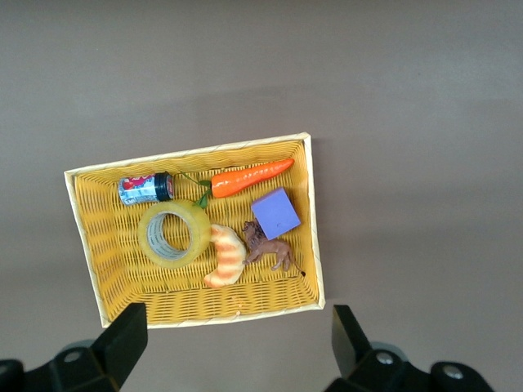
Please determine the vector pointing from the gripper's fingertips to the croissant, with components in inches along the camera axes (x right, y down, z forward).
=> -1.8, 1.0, 14.6
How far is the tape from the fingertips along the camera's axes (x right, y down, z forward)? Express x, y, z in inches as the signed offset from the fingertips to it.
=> -6.2, 1.3, 14.3
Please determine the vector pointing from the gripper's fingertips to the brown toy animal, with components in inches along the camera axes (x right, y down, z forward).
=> 0.1, 0.8, 14.8
